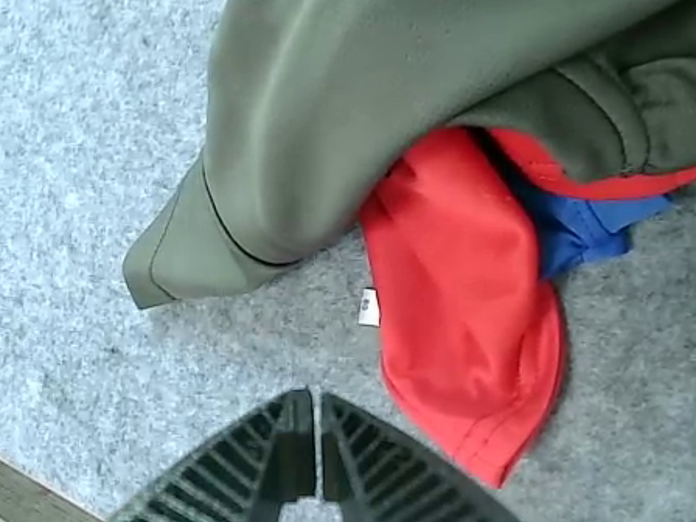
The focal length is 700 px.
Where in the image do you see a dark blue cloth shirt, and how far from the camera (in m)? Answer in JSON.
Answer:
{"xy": [575, 229], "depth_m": 0.220}

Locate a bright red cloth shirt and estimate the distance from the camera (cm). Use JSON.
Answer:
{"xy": [463, 306], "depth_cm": 23.4}

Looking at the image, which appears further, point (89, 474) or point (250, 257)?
point (89, 474)

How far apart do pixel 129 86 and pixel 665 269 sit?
0.246 m

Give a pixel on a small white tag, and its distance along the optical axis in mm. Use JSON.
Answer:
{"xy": [368, 306], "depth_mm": 270}

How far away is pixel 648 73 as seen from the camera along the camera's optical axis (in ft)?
0.571

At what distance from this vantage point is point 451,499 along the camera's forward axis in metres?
0.098

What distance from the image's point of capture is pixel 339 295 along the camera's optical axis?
0.907ft

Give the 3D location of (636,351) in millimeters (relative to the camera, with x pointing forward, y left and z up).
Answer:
(226, -94, -30)

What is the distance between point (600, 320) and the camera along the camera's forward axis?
0.232 m

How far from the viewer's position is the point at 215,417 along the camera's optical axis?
0.977ft

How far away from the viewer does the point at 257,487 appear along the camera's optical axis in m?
0.102

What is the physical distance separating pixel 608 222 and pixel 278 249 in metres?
0.106

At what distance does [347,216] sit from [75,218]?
187 mm

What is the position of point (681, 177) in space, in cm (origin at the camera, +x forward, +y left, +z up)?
(19.8, -9.3, 2.3)

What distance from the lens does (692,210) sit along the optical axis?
8.78 inches

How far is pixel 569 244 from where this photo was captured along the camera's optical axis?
0.224m

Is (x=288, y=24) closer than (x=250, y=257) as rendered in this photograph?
Yes

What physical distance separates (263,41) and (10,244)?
0.722 ft

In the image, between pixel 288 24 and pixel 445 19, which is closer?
pixel 445 19
